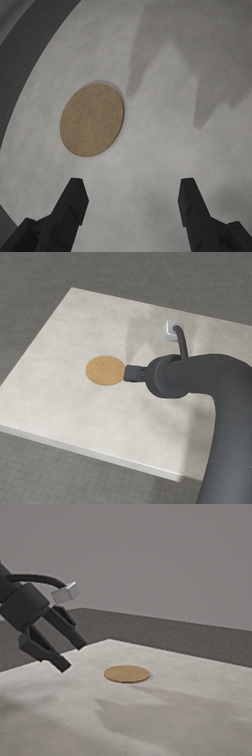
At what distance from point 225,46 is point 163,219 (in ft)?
0.723

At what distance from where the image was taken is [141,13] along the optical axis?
249 mm

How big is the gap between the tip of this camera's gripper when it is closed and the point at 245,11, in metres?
0.301

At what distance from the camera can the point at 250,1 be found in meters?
0.178

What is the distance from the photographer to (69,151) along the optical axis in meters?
0.212

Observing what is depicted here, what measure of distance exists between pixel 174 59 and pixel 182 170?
13.7 centimetres

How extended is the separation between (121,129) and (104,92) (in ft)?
0.190

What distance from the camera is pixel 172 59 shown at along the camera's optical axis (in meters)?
0.198

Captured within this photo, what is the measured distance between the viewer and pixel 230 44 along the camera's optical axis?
173mm

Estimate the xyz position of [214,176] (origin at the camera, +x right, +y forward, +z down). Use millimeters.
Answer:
(85, 144, 50)

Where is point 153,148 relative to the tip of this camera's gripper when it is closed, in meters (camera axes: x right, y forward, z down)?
(0.026, 0.059, -0.024)

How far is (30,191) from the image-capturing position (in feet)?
0.752

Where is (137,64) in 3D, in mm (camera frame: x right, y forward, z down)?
(14, 215, -82)

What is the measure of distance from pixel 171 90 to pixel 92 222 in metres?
0.182

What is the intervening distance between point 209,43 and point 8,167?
1.296 feet

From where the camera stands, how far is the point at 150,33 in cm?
22.5

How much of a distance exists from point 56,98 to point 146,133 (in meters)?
0.164

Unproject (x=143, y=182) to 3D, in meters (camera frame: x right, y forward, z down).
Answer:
(0.017, 0.169, 0.059)

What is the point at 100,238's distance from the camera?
0.552 feet

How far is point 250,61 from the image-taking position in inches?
6.20
